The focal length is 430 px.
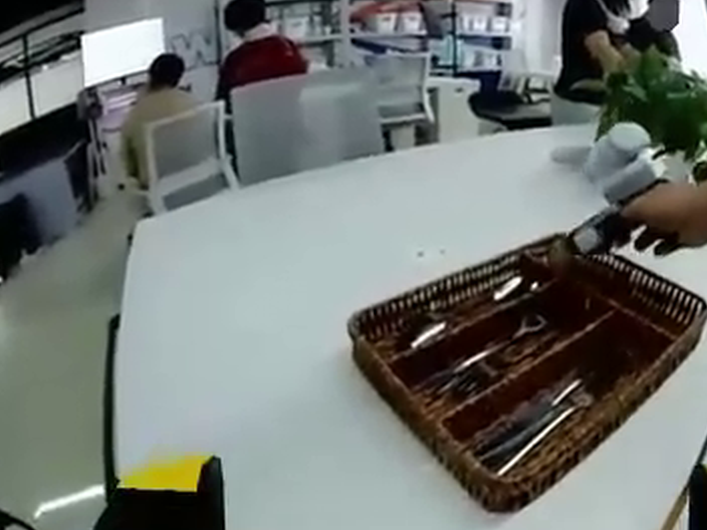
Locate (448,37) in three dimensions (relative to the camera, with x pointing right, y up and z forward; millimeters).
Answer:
(946, 2564, 4164)

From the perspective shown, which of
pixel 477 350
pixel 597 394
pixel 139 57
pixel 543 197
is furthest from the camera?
pixel 139 57

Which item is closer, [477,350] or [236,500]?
[236,500]

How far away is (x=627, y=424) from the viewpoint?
1.024ft

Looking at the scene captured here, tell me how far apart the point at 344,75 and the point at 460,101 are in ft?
6.434

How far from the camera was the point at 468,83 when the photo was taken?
9.393 ft

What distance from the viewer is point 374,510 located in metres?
0.296

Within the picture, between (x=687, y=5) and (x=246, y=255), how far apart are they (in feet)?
18.502

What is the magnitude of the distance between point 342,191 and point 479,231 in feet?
1.165

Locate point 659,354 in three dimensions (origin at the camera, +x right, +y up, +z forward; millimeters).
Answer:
(309, -97, 344)

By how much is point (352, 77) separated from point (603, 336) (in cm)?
110.6

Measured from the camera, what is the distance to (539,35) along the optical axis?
4868 millimetres

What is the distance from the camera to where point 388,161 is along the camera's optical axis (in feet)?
3.600

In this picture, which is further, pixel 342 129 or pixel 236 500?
pixel 342 129

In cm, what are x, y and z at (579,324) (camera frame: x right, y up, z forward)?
(25.9, -7.1, 43.6)

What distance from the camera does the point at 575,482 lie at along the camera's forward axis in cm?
27.9

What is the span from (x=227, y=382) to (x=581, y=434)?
0.360 metres

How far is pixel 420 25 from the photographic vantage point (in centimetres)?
434.1

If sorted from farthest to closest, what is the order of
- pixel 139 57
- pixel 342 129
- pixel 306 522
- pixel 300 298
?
1. pixel 139 57
2. pixel 342 129
3. pixel 300 298
4. pixel 306 522

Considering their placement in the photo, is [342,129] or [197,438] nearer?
[197,438]

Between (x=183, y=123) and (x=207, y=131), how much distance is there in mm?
147

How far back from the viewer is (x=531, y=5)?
468.1cm

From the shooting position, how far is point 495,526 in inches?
10.41
